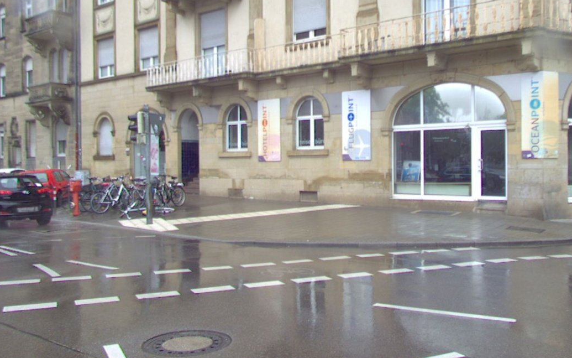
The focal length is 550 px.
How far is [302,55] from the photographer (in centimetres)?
1912

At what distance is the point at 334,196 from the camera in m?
18.4

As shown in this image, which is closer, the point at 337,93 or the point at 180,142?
the point at 337,93

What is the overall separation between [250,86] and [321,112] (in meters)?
3.07

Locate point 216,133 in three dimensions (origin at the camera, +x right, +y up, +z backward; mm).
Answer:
(-2774, 1772, -22088)

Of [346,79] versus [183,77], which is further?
[183,77]

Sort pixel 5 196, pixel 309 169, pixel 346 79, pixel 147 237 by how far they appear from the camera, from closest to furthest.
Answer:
1. pixel 147 237
2. pixel 5 196
3. pixel 346 79
4. pixel 309 169

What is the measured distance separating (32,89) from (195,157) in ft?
38.4

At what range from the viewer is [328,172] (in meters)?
18.5

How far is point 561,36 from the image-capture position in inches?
534

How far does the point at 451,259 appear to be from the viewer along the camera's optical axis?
16.0 m

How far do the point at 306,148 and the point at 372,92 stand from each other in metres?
3.37

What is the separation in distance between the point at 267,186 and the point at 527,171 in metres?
9.29

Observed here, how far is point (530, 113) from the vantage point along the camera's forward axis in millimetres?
14141

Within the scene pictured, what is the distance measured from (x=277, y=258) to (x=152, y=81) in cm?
931

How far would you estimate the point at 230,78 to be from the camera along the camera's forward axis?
20078mm

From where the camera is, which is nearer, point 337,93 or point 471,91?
point 471,91

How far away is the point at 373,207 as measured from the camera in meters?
17.2

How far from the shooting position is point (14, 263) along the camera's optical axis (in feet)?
45.6

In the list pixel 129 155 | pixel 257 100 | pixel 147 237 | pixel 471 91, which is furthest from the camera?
pixel 129 155

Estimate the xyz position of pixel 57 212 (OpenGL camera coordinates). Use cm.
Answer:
(-588, -83, -1446)

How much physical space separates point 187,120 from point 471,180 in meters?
12.3

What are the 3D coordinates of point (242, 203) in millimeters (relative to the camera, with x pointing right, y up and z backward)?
(-1627, -899, -20738)
